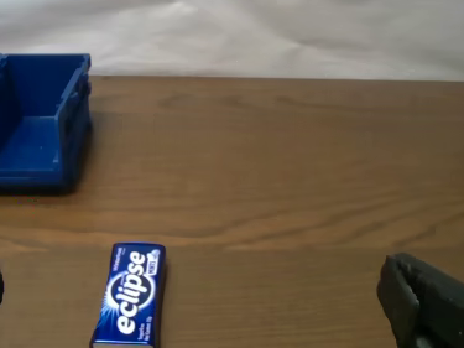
Q1. How far must I push the gripper forward so the fingertips line up with the blue candy pack at x=128, y=327? Answer in a sentence.
A1. Along where the gripper points, the separation between its tips and the blue candy pack at x=128, y=327 is 82 millimetres.

Q2. How much should the hand move in the plane at right angles to the fingers to point right at the blue candy pack at x=128, y=327? Answer in a sentence.
A2. The sideways and vertical offset from the gripper's axis to the blue candy pack at x=128, y=327 is 42 millimetres to the left and 145 millimetres down.

